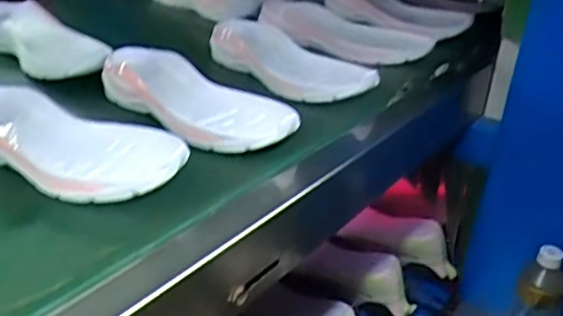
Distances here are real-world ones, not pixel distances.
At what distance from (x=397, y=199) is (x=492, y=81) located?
326 mm

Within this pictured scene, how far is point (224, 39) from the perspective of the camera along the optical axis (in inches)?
28.21

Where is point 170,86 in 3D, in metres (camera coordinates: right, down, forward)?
(-0.122, -0.079, 0.647)

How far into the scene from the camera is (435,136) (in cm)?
75.6

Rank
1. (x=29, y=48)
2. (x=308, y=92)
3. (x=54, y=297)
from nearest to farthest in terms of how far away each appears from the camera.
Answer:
(x=54, y=297) < (x=308, y=92) < (x=29, y=48)

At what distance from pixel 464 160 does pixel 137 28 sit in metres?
0.601

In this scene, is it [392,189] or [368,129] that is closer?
[368,129]

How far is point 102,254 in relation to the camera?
1.455 feet

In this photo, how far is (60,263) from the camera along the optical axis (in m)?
0.439

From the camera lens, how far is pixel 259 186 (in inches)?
20.33

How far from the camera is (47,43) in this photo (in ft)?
2.350

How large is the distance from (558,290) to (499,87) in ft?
0.901

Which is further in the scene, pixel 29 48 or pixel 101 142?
pixel 29 48

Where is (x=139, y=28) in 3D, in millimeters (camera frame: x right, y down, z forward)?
(-250, -227, 1038)

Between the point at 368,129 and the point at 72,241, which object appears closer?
the point at 72,241

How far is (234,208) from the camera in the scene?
1.672ft

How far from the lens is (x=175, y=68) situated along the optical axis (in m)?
0.645

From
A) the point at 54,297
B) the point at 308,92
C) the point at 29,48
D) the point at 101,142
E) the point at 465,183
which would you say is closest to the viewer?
the point at 54,297

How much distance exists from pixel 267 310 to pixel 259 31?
0.382 m

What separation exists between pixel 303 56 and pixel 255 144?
0.181 m

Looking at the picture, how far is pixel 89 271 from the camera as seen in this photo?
1.393 ft

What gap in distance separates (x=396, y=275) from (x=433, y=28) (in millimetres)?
351

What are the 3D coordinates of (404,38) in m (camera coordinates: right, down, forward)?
(0.147, -0.143, 0.704)
